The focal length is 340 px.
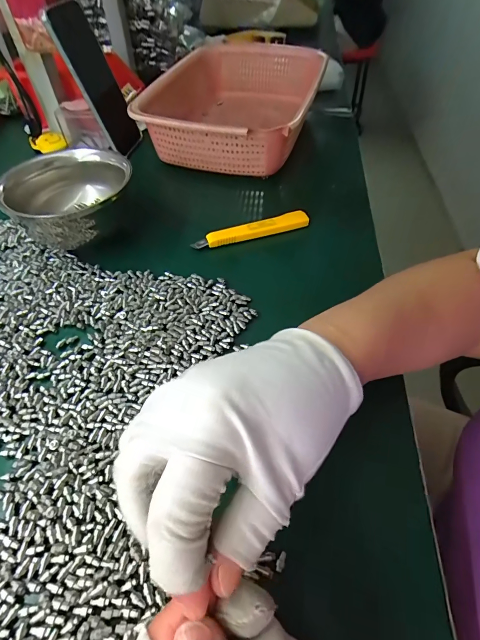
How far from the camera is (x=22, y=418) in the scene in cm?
24.1

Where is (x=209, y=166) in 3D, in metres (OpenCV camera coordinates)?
(-0.040, -0.197, 0.440)

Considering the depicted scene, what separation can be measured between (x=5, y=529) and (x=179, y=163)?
1.370 feet

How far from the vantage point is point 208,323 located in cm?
29.2

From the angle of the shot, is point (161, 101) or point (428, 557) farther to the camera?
point (161, 101)

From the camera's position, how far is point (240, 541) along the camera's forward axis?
13.2 centimetres

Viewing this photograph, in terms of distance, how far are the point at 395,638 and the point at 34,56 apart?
699mm

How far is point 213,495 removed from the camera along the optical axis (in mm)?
124

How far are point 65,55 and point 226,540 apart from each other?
0.51 meters

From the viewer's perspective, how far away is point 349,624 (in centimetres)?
25.1

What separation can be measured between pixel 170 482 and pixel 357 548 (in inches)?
9.51

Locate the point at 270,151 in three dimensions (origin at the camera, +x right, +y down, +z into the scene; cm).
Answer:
(3.6, -19.9, 40.6)

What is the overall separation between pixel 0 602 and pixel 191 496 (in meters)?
0.15

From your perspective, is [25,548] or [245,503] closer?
[245,503]

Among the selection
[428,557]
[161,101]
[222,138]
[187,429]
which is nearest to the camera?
[187,429]

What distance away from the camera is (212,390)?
0.456 ft

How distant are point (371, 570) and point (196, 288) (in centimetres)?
27.5

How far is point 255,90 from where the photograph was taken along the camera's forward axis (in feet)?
1.92

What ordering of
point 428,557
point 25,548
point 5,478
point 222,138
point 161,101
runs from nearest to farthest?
point 25,548 < point 5,478 < point 428,557 < point 222,138 < point 161,101

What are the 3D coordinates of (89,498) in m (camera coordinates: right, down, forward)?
(-0.091, 0.108, 0.206)

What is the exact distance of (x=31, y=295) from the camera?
31.1cm

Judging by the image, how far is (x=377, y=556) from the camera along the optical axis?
0.28 m

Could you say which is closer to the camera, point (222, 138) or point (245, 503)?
point (245, 503)
